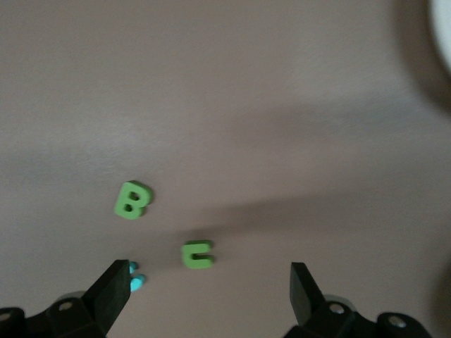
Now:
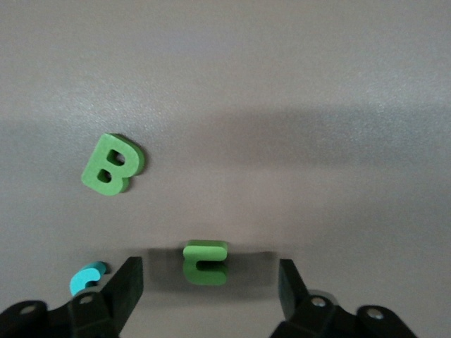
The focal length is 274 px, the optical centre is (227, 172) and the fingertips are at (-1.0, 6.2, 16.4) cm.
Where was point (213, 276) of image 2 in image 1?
[203, 262]
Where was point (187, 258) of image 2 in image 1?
[183, 252]
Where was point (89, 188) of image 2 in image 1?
[119, 216]
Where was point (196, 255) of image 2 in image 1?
[189, 250]
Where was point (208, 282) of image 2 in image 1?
[199, 266]
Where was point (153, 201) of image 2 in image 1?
[161, 219]
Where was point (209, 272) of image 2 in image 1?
[200, 260]
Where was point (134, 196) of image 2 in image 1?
[148, 217]
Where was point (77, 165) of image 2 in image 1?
[109, 203]
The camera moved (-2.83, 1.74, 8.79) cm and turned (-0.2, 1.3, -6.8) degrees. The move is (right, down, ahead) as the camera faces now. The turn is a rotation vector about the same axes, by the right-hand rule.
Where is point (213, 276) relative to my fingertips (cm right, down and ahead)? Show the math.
Same point in image 1: (203, 262)
Lens distortion: small
With the camera's turn undone = (203, 262) rotated by (0.2, -1.3, 6.8) degrees = (186, 257)
Parallax in x = 186 - 213 = -27 px
Pixels from centre = 186 - 227 = -41 px
Depth = (focal length × move right - pixels from centre × move ahead) / parallax = (274 × (-2.83) - (-41) × 8.79) / (-27) = (-775.42 - (-360.39)) / (-27) = -415.03 / (-27) = 15.4 cm
Right of the camera = (x - centre x) × depth / focal length = (213 - 227) × 15.4 / 274 = -0.8 cm
Down from the camera = (y - centre y) × depth / focal length = (276 - 172) × 15.4 / 274 = 5.8 cm
Offset = (right, down, depth) - fingertips = (-0.8, 5.8, 15.4) - (-1.0, 6.2, 16.4) = (0.2, -0.4, -1.0) cm
Is that point where the fingertips would close? yes
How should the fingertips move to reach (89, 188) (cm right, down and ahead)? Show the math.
Same point in image 1: (119, 216)
Lens distortion: small, but there's too little parallax to triangulate reliably
Depth by eye ≈ 15.4 cm
Right of the camera = (x - centre x) × depth / focal length = (89 - 227) × 15.4 / 274 = -7.8 cm
Down from the camera = (y - centre y) × depth / focal length = (188 - 172) × 15.4 / 274 = 0.9 cm
Offset = (right, down, depth) - fingertips = (-7.8, 0.9, 15.4) - (-1.0, 6.2, 16.4) = (-6.8, -5.3, -1.0) cm
Is that point where the fingertips would close? no
